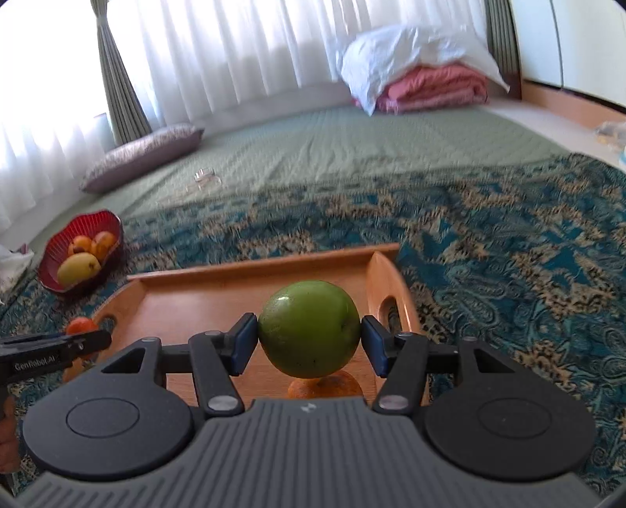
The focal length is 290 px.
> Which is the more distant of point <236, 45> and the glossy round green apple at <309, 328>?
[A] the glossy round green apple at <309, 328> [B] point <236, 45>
B
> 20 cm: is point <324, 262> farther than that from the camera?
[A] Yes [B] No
A
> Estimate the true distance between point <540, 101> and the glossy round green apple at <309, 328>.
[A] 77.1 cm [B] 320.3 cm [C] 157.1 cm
C
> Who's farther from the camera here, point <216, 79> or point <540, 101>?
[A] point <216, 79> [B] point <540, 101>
A
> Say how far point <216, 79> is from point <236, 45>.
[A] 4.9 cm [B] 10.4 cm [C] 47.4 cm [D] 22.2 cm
D
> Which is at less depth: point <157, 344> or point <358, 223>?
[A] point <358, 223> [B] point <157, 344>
B
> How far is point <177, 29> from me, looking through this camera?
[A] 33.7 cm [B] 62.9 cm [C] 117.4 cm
C
